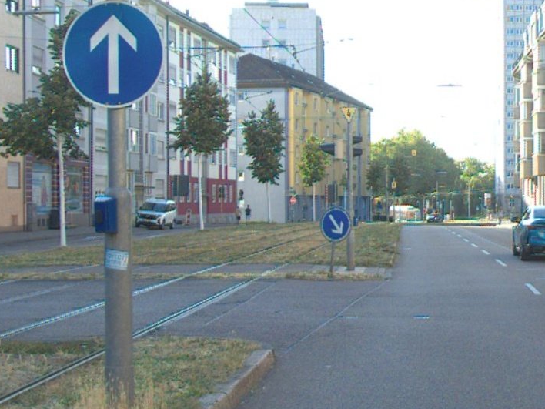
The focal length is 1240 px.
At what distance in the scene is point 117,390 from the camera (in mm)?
9459

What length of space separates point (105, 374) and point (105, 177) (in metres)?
71.4

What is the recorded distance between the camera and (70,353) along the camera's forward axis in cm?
1262

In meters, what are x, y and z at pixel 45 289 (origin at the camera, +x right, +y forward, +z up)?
(-3.81, 21.90, -1.38)

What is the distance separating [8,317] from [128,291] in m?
4.66

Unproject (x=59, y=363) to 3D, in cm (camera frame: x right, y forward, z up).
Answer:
(-199, 1213, -142)

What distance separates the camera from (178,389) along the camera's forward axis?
9.27 m

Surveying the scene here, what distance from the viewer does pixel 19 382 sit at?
10.7 meters

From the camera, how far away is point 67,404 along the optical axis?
29.2 feet

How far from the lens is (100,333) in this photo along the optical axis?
46.9ft

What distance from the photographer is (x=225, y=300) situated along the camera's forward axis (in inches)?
732

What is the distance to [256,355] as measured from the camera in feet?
37.3

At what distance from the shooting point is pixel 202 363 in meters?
10.7

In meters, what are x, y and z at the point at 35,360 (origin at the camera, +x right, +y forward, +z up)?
(-2.14, 11.79, -1.35)
